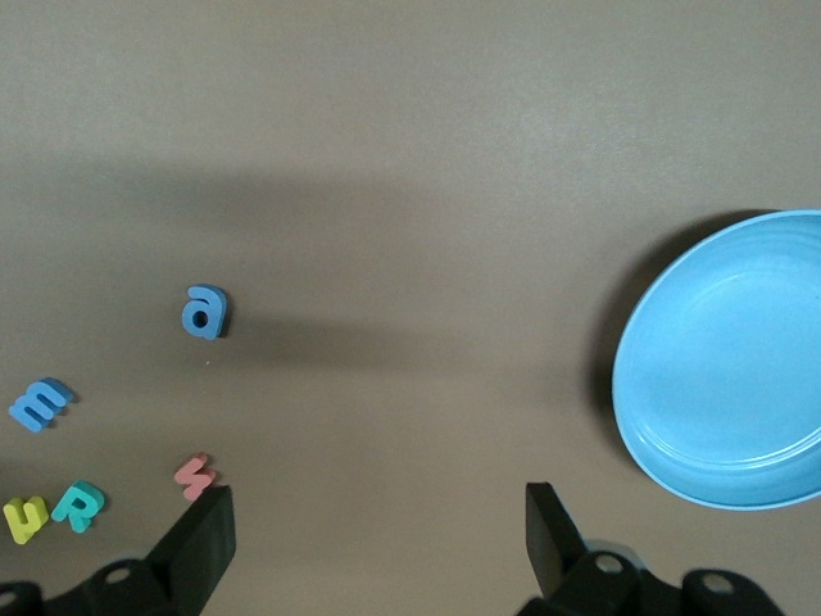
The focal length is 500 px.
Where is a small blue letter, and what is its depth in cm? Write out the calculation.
Pixel: (203, 313)
Edges: (197, 337), (211, 285)
Apparent span = √((211 - 197)² + (337 - 285)²) = 54 px
Real span ≈ 3.5 cm
Distance = focal length × real span / apparent span = 500 × 3.5 / 54 = 32.4 cm
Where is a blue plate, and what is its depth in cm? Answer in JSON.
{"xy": [716, 372], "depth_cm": 32.6}
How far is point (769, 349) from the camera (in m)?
0.321
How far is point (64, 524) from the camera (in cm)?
36.1
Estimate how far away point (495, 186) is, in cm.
29.7
